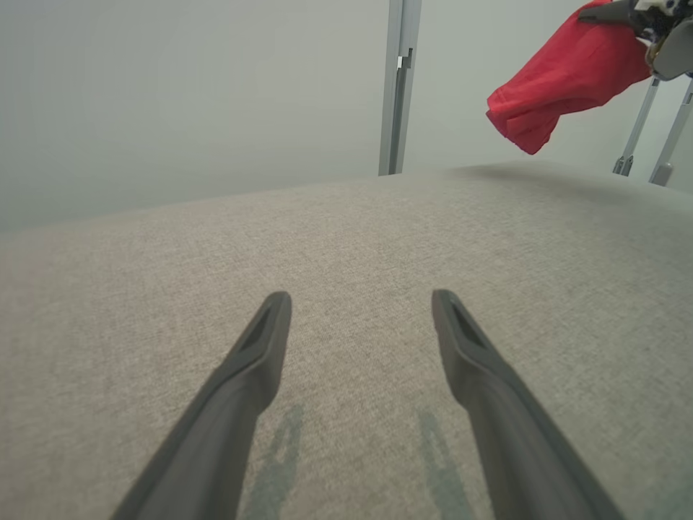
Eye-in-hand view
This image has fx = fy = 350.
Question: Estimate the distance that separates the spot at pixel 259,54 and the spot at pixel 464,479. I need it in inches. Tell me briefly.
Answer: About 24.6 in apart.

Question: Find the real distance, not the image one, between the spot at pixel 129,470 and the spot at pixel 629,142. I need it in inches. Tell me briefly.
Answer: About 60.4 in apart.

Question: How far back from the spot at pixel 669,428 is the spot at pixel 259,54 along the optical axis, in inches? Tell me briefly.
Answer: It's 17.5 in deeper.

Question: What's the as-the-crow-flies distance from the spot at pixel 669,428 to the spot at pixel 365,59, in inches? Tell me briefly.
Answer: I'd say 26.7 in.

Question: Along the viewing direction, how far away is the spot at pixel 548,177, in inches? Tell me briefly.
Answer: 16.1 in or so.

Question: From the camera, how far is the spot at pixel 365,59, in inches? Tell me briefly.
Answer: Looks like 25.4 in.

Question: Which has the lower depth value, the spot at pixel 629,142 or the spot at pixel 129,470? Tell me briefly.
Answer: The nearer one is the spot at pixel 129,470.

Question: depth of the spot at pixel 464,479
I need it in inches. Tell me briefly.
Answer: Looks like 4.1 in.

